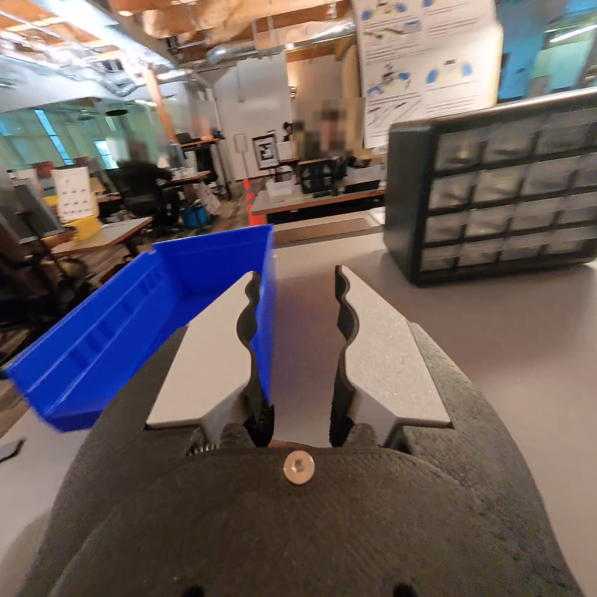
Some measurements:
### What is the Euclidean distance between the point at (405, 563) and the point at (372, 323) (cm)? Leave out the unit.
6.4

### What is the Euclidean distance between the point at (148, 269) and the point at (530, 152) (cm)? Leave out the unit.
54.0

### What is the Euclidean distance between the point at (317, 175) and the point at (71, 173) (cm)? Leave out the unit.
219.1

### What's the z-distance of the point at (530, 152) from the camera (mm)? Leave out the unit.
294

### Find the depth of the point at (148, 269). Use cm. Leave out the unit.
40.5

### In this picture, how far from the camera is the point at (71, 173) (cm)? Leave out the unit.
222.9

